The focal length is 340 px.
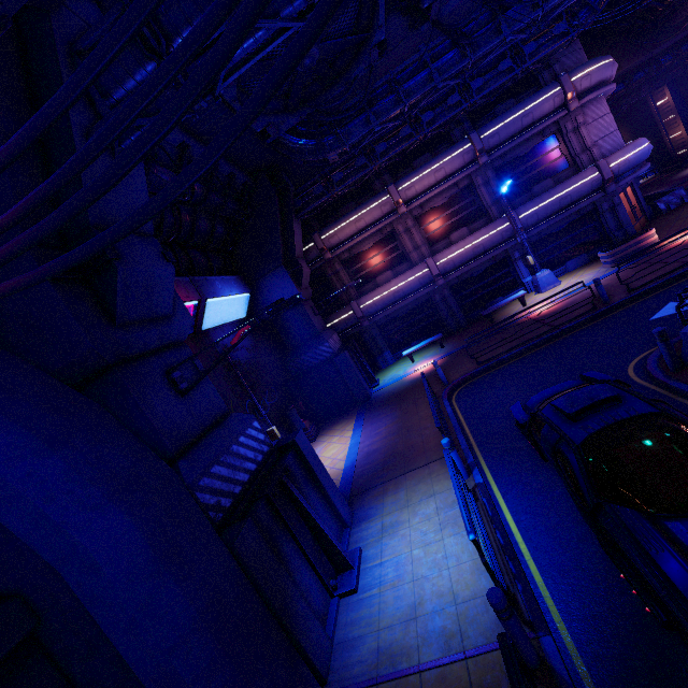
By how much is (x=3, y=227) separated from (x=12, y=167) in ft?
10.8

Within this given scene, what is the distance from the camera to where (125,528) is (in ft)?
13.0

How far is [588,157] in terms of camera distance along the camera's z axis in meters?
18.5

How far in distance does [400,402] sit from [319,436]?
4366 millimetres

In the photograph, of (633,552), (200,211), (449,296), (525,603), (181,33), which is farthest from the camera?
(449,296)

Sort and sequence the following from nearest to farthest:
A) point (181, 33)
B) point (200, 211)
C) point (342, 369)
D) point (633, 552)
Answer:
1. point (633, 552)
2. point (181, 33)
3. point (200, 211)
4. point (342, 369)

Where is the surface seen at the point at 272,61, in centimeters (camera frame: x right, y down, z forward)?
(-194, -766, 934)

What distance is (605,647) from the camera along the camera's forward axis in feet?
14.0

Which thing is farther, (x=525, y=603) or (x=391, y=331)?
(x=391, y=331)

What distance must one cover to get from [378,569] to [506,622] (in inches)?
133

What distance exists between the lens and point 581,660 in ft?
14.1

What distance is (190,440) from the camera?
665 cm

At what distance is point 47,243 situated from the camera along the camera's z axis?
5617 mm

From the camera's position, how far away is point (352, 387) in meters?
17.9

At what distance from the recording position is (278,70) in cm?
230

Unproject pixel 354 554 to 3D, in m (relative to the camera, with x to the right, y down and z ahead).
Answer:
(0.23, 4.71, 7.71)

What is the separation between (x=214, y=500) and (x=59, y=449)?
2.81 m

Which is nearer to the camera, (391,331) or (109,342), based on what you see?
(109,342)

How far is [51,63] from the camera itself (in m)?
5.28

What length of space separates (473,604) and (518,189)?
820 inches

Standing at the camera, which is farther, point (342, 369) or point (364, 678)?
point (342, 369)

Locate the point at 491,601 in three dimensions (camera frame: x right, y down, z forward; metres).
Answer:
(1.81, 3.15, 4.21)

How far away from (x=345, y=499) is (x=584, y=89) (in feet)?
74.2
